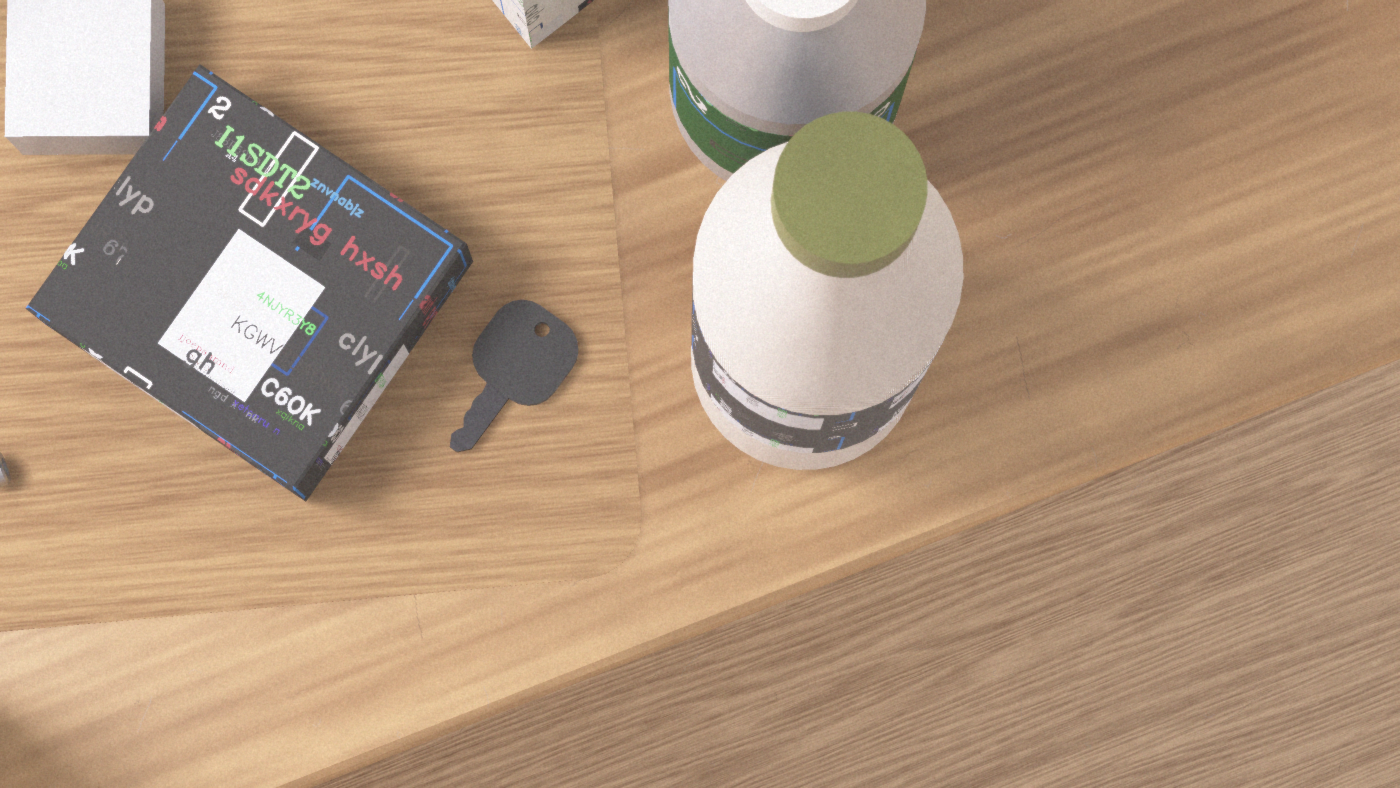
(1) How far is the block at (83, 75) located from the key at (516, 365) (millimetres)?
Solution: 135
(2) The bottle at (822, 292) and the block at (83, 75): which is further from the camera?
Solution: block
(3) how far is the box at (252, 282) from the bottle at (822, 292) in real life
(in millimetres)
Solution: 217
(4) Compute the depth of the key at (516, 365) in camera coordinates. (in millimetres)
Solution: 858
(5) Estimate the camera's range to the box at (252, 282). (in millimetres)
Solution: 834
